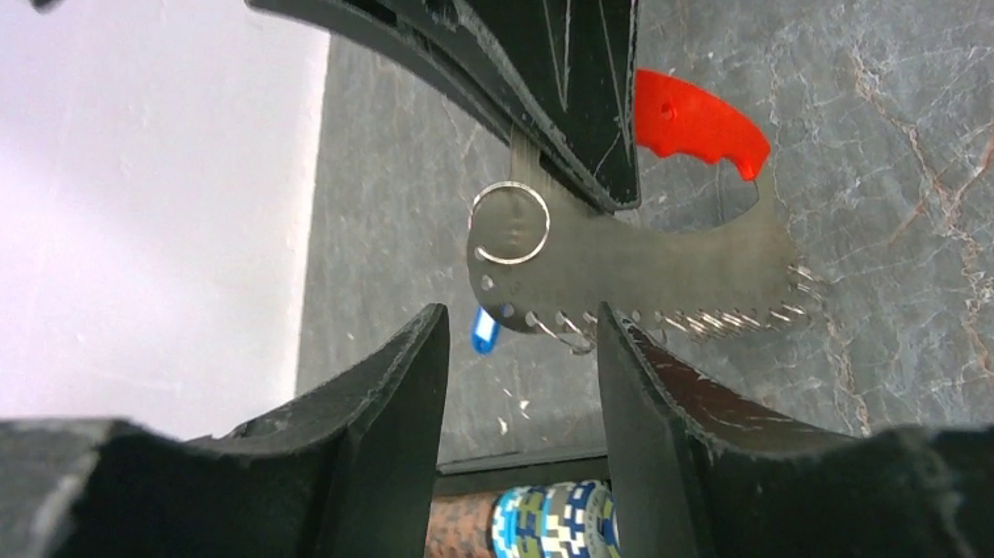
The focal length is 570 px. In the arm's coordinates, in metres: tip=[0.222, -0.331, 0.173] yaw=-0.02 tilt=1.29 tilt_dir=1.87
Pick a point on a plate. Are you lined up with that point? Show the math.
Plate: at (648, 263)
Spot straight below the gripper: (575, 321)
Error right in the picture ≈ 0.004 m
Error up in the picture ≈ 0.021 m
Picture right, in the arm's axes = (cos(yaw), sin(yaw)) = (cos(-0.02), sin(-0.02)) = (1.000, -0.020)
Picture up, in the arm's axes = (-sin(yaw), cos(yaw)) = (0.020, 1.000)
Move = error right · picture right + error up · picture up = 0.004 · (1.000, -0.020) + 0.021 · (0.020, 1.000) = (0.004, 0.021) m
Target = tip + move = (0.222, -0.331) + (0.004, 0.021) = (0.226, -0.310) m
Length of the move = √(0.004² + 0.021²) = 0.021 m
Lined up (within 0.02 m)? 0.021 ≥ 0.02, so no
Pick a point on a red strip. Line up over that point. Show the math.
Red strip: at (691, 125)
Spot straight below the gripper: (575, 321)
Error right in the picture ≈ 0.015 m
Error up in the picture ≈ 0.071 m
Picture right, in the arm's axes = (cos(yaw), sin(yaw)) = (cos(-0.02), sin(-0.02)) = (1.000, -0.020)
Picture up, in the arm's axes = (-sin(yaw), cos(yaw)) = (0.020, 1.000)
Move = error right · picture right + error up · picture up = 0.015 · (1.000, -0.020) + 0.071 · (0.020, 1.000) = (0.016, 0.071) m
Target = tip + move = (0.222, -0.331) + (0.016, 0.071) = (0.238, -0.260) m
Length of the move = √(0.016² + 0.071²) = 0.073 m
Lined up already (within 0.02 m)? 0.073 ≥ 0.02, so no
